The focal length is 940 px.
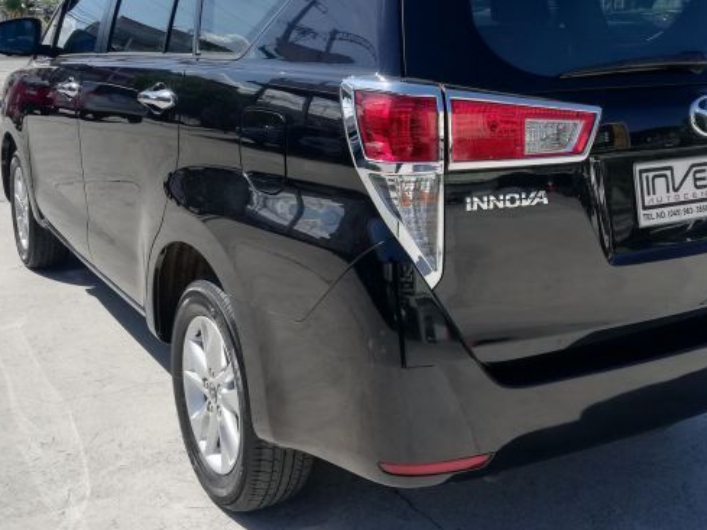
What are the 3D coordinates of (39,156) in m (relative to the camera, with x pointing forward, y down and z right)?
(4.78, -0.55, -1.58)

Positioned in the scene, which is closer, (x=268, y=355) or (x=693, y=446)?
(x=268, y=355)

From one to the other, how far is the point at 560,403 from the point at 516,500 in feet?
3.04

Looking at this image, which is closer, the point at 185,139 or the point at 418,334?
the point at 418,334

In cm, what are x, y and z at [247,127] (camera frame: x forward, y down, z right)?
(257, -38, -29)

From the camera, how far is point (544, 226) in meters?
2.19

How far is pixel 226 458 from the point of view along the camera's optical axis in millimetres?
2950

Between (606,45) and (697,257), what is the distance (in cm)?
61

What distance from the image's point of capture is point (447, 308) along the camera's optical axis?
2121mm

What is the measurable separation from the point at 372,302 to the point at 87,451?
1750mm

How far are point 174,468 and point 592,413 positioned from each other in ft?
5.25

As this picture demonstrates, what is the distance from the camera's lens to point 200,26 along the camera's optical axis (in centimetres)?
307

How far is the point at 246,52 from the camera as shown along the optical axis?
8.94ft

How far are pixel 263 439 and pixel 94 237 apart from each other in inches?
68.5

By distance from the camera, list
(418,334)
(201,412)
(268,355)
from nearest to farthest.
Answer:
1. (418,334)
2. (268,355)
3. (201,412)

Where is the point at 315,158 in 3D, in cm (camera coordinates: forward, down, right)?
(227, -26, -9)

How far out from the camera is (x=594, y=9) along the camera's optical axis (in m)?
2.42

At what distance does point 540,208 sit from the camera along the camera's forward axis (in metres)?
2.18

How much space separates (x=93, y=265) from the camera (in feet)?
13.8

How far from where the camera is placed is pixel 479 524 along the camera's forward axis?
2939 millimetres

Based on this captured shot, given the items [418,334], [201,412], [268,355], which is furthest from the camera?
[201,412]

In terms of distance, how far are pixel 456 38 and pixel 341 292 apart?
654 millimetres
